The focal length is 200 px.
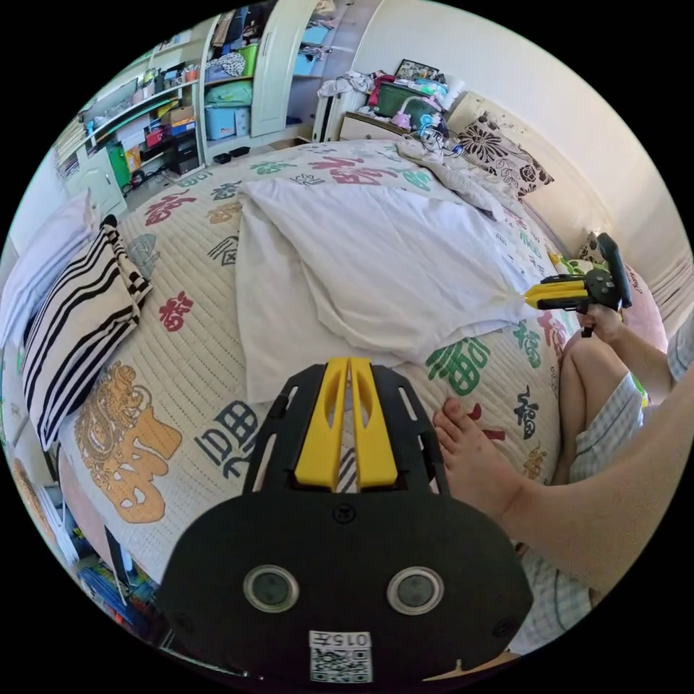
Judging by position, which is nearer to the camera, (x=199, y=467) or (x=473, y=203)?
(x=199, y=467)

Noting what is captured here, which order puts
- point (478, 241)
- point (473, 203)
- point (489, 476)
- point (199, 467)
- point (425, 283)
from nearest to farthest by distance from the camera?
point (199, 467) → point (489, 476) → point (425, 283) → point (478, 241) → point (473, 203)

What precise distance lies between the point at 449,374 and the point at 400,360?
2.94 inches

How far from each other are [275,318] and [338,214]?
0.760 feet

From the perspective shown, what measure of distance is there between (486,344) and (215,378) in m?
0.373

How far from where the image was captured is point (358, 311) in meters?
0.239

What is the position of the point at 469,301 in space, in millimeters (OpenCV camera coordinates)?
(202, -88, 297)

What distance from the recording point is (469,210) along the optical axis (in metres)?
0.496

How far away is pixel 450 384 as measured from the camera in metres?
0.245

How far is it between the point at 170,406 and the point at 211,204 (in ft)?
1.143

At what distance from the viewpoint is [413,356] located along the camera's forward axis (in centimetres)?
23.7

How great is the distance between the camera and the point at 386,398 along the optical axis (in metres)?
0.090

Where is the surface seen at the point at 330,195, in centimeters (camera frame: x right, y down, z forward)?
(-3.7, -30.7, 32.3)

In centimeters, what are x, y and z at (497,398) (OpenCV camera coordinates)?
(22.7, 6.9, 25.7)

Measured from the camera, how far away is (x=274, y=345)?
0.204 meters

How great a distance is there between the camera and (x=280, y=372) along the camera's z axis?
198 millimetres

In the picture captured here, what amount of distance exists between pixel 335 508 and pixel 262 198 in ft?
1.373

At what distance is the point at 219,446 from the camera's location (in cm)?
16.1

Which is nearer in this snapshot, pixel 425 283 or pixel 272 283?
pixel 272 283

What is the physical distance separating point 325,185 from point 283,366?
1.267 ft

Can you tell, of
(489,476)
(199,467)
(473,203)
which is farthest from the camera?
(473,203)

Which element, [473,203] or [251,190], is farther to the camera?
[473,203]

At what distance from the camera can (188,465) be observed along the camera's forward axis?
142 millimetres
